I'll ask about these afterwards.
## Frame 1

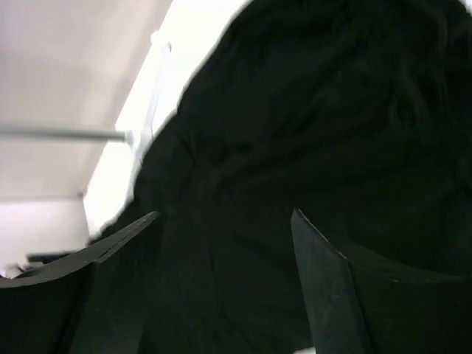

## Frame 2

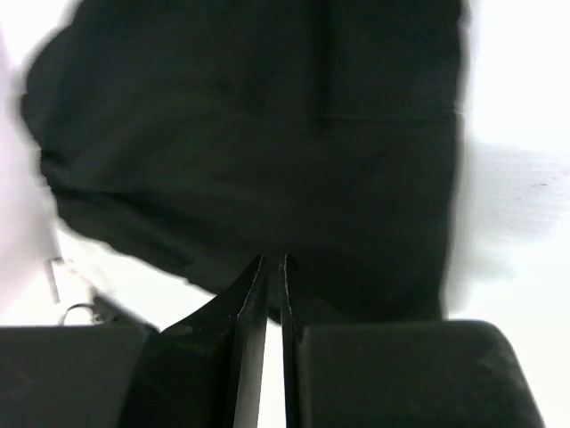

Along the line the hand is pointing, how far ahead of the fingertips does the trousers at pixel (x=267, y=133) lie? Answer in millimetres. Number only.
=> 98
